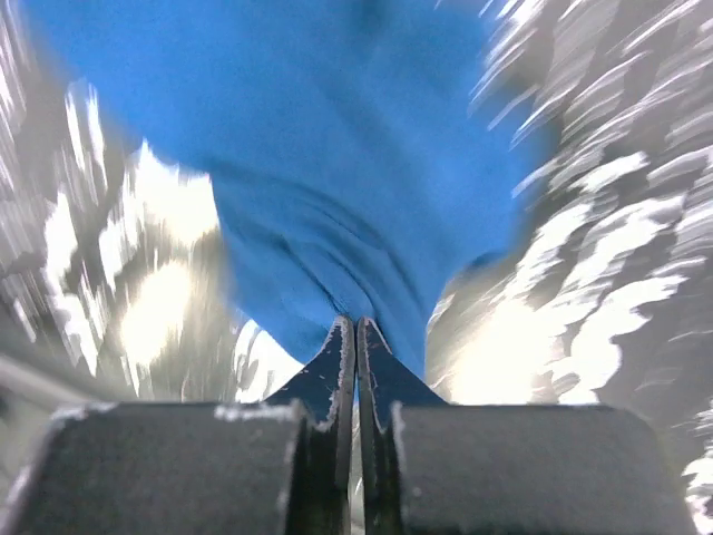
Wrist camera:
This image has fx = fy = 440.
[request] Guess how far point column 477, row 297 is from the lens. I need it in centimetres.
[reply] Somewhere near 30.3 cm.
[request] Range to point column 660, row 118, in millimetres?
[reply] It's 289 mm away.
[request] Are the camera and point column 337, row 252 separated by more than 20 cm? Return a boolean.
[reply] True
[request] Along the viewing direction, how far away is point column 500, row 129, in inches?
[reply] Looks like 11.2 in.
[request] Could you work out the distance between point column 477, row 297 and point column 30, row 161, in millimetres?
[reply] They're about 307 mm apart.
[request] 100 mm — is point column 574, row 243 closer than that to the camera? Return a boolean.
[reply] False
